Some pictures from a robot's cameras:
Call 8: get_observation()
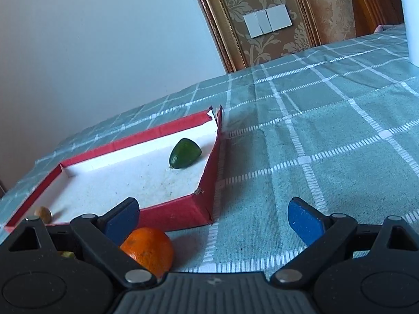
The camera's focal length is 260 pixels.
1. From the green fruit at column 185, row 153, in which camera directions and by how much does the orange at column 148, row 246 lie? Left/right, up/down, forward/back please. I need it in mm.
Left by 12 millimeters / down by 59 millimeters / back by 133 millimeters.
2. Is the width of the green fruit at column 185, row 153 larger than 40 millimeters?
No.
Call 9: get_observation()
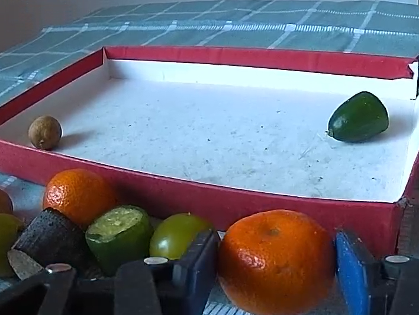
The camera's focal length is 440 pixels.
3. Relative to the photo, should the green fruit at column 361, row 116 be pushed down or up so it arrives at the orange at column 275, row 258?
Down.
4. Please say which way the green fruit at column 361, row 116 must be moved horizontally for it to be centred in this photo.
Left.
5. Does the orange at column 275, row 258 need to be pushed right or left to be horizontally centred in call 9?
Left.
